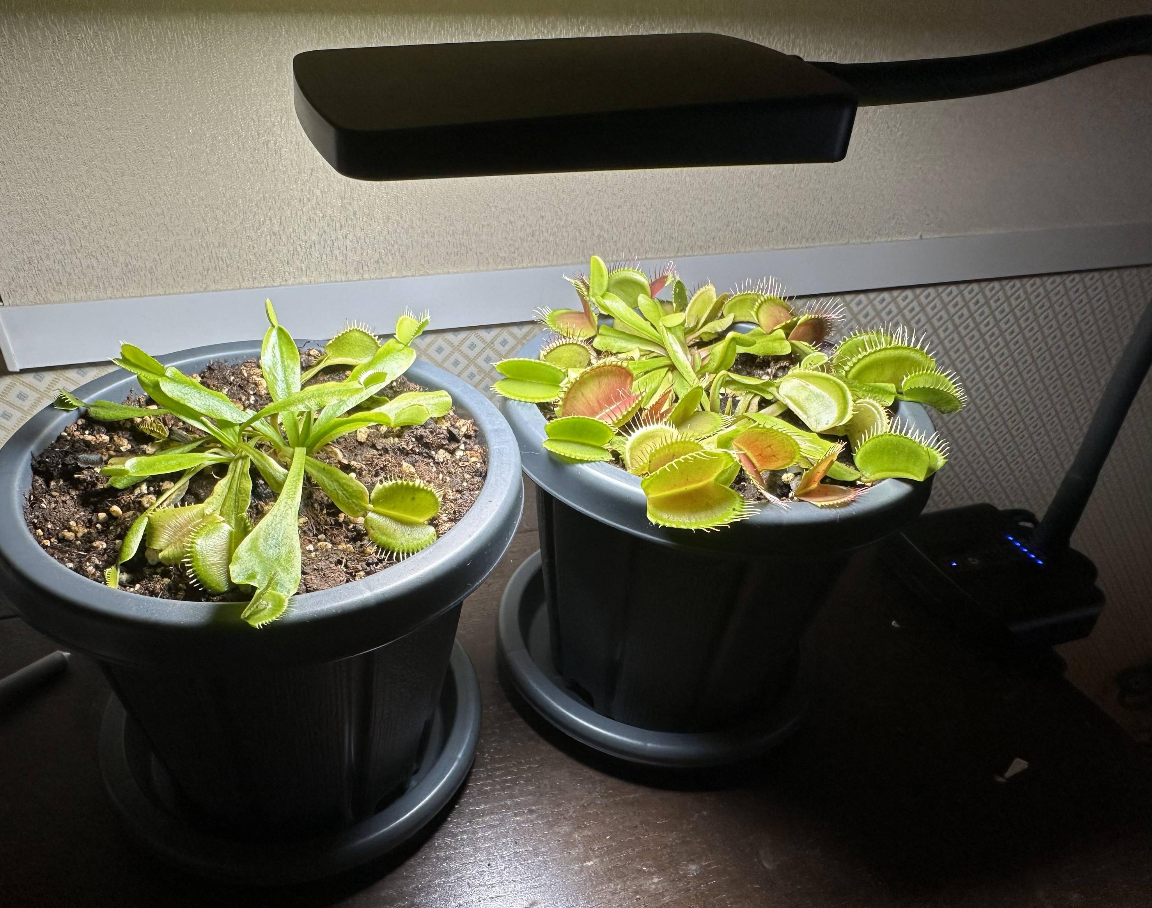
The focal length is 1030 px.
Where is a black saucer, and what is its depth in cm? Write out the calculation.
Location: (294, 854)
Opposite edges: (128, 823), (470, 768)
Apparent span = sqrt((470 - 128)^2 + (823 - 768)^2) = 346 px
Actual span: about 11.3 cm
Depth = focal length * actual span / apparent span = 1030 * 11.3 / 346 = 33.6 cm
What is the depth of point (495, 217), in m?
0.430
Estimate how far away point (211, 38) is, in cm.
35.7
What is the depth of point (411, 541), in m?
0.284
